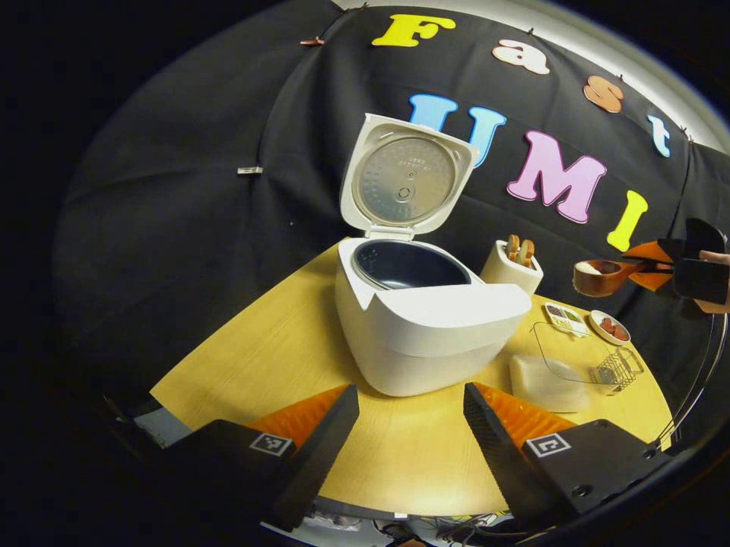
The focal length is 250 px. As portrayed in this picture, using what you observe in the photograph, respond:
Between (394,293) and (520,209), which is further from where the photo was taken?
(520,209)

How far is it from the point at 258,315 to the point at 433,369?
0.340 m

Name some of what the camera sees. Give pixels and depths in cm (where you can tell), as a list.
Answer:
- white rice cooker (437,327): 21.6 cm
- wooden spoon (599,277)

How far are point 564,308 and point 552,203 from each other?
0.415m

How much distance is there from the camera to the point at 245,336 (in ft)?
1.241

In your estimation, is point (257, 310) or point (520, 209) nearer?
point (257, 310)

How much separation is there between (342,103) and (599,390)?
1.216 metres

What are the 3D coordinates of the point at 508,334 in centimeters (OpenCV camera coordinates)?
(18.1, 9.0, 26.3)

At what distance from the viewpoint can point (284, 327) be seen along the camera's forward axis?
1.385 ft

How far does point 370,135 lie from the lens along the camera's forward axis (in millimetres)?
341

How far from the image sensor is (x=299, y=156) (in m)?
0.776

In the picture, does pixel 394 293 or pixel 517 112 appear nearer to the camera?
pixel 394 293

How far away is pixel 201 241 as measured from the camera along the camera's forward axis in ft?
2.220

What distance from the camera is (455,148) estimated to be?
0.373 m

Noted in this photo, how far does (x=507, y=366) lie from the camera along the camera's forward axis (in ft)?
1.243

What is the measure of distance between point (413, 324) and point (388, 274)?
29.5 centimetres

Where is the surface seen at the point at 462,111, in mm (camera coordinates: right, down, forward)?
(285, -615, 581)

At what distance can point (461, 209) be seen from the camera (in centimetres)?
72.1
